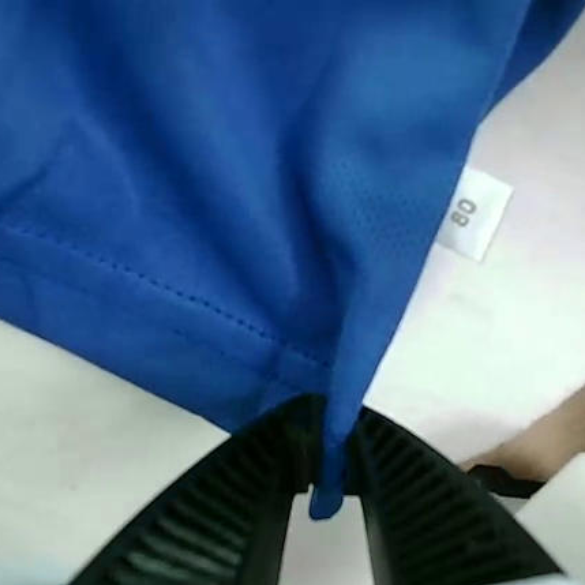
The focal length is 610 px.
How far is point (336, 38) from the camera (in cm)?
10.9
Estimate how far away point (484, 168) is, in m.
0.132
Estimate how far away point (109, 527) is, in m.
0.167
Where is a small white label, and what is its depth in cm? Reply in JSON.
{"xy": [475, 212], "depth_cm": 13.7}
